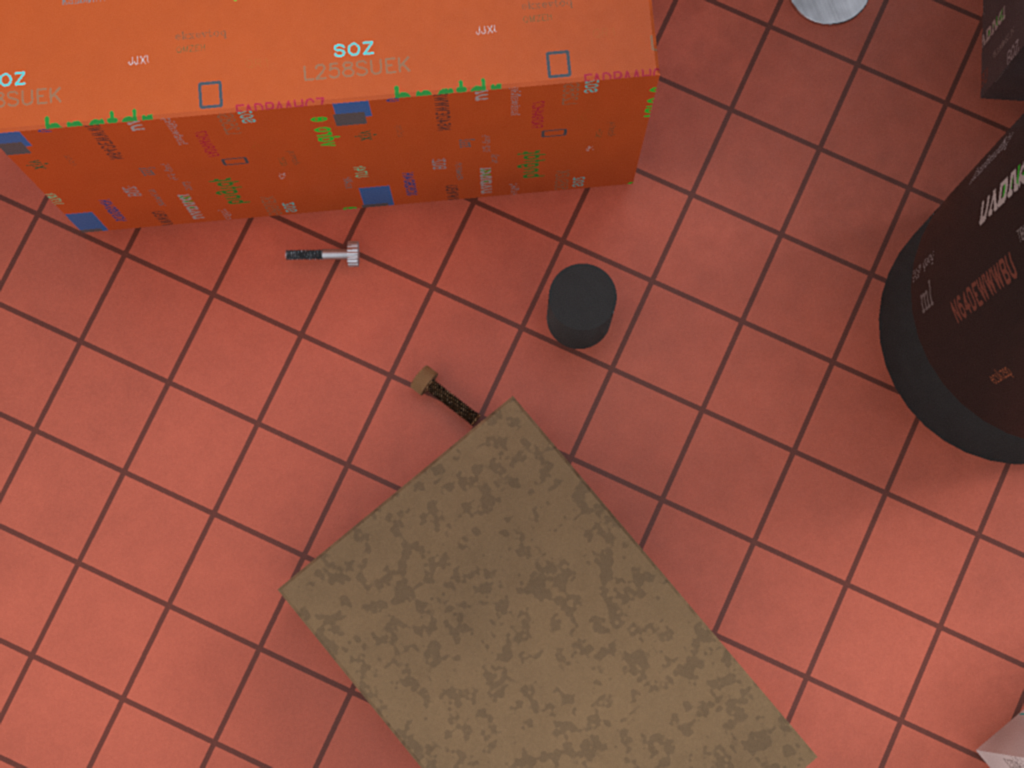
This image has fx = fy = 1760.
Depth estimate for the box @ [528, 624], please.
435 mm.
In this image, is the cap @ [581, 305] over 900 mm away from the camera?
No.
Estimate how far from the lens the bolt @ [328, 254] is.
481 mm.
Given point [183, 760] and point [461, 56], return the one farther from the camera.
Point [183, 760].
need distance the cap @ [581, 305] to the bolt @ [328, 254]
74 mm.
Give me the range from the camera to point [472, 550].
438 mm.
